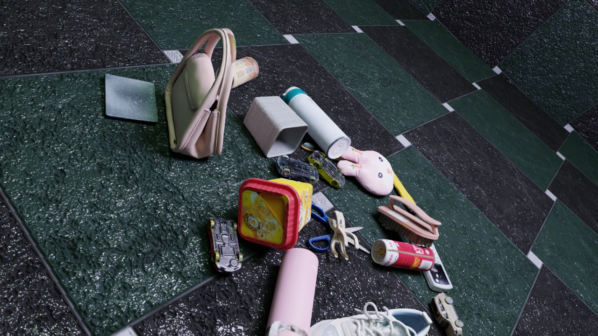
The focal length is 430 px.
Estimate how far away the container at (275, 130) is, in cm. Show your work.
Edge pixels: (251, 104), (296, 149)
True span parallel to the image plane ≈ 14.4 cm
Apparent span = √((296 − 251)² + (149 − 104)²) = 64 px
Distance from the camera = focal length × true span / apparent span = 430 × 14.4 / 64 = 96.8 cm
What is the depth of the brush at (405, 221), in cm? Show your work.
Edge pixels: (379, 206), (435, 240)
True span parallel to the image plane ≈ 14.4 cm
Apparent span = √((435 − 379)² + (240 − 206)²) = 66 px
Distance from the camera = focal length × true span / apparent span = 430 × 14.4 / 66 = 93.8 cm
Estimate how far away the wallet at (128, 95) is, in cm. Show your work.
Edge pixels: (105, 98), (155, 98)
True span parallel to the image plane ≈ 10.1 cm
Apparent span = 155 − 105 = 50 px
Distance from the camera = focal length × true span / apparent span = 430 × 10.1 / 50 = 86.9 cm
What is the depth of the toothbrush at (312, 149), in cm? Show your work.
Edge pixels: (301, 144), (341, 160)
True span parallel to the image plane ≈ 10.6 cm
Apparent span = √((341 − 301)² + (160 − 144)²) = 43 px
Distance from the camera = focal length × true span / apparent span = 430 × 10.6 / 43 = 106.0 cm
